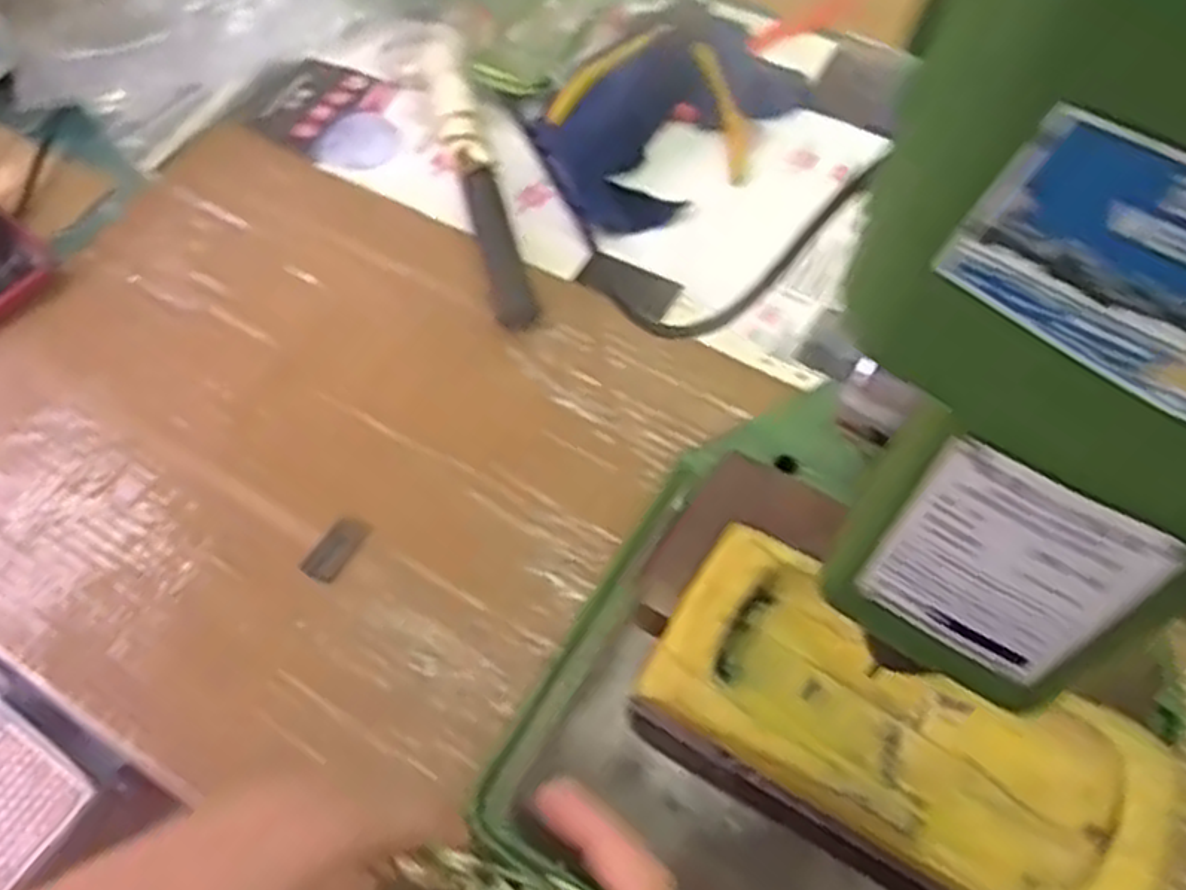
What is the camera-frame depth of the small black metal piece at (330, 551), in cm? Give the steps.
Opposite edges: (359, 519), (312, 580)
Physical size parallel to the image plane: about 3.6 cm
Size in the image = sqrt((359 - 312)^2 + (580 - 519)^2) = 77 px
Focal length: about 1010 px
Distance = focal length * physical size / size in the image = 1010 * 3.6 / 77 = 47.2 cm
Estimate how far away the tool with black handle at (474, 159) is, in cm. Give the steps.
Opposite edges: (432, 26), (524, 331)
Physical size parallel to the image plane: about 18.5 cm
Size in the image = sqrt((524 - 432)^2 + (331 - 26)^2) = 319 px
Distance = focal length * physical size / size in the image = 1010 * 18.5 / 319 = 58.6 cm
